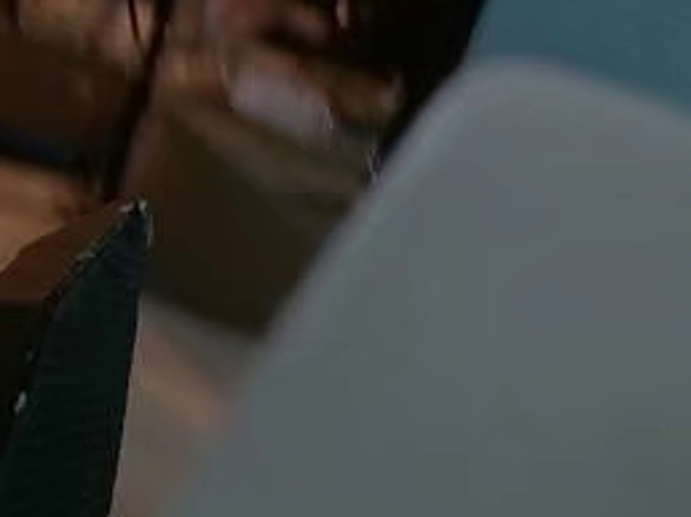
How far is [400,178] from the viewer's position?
1.876 ft

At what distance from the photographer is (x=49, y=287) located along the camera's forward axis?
0.091 metres

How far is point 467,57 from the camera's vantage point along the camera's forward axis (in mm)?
644

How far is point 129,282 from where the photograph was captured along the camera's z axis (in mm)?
107
